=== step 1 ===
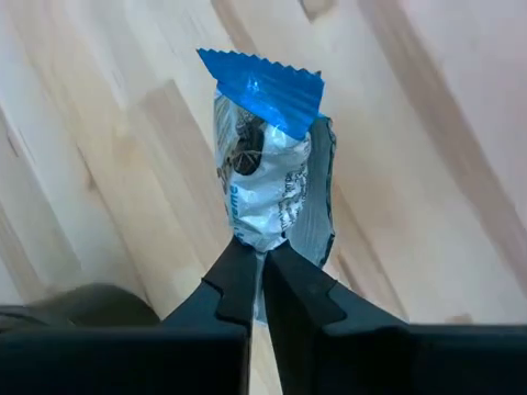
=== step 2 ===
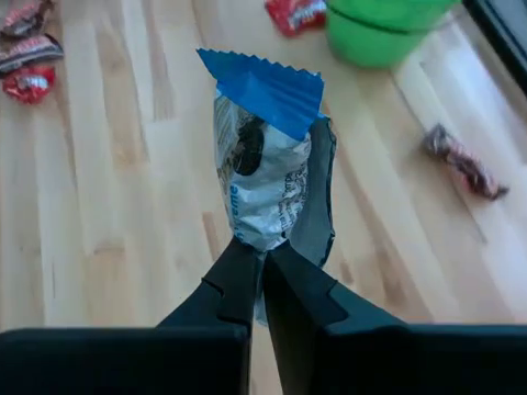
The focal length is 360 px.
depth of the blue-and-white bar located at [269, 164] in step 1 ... 84 millimetres
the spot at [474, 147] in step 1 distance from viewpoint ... 193 millimetres
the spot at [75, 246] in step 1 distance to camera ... 256 millimetres
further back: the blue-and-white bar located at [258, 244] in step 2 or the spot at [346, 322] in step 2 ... The blue-and-white bar located at [258, 244] in step 2
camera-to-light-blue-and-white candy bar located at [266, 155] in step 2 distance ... 84 millimetres
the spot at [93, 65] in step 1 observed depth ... 233 millimetres
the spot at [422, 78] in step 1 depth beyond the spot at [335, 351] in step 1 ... 137 millimetres
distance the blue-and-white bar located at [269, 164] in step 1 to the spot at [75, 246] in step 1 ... 227 millimetres
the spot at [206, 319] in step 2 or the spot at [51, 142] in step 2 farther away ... The spot at [51, 142] in step 2
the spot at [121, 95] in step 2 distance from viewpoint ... 437 millimetres
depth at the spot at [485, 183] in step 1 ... 195 millimetres
